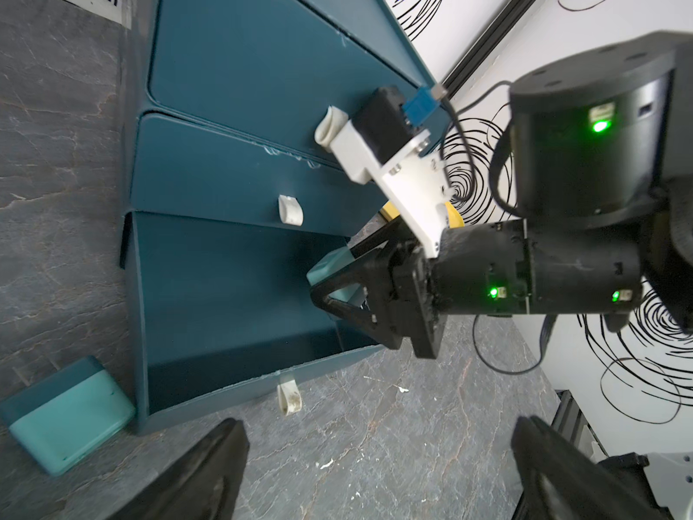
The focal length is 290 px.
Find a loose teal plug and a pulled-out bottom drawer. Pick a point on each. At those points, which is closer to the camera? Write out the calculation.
Loose teal plug: pixel (66, 414), depth ≈ 16.1 cm
Pulled-out bottom drawer: pixel (236, 316), depth ≈ 26.9 cm
Comparison: 16.1 < 26.9
Closer: loose teal plug
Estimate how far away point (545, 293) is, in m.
0.158
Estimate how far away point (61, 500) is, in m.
0.161
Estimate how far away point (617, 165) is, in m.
0.115
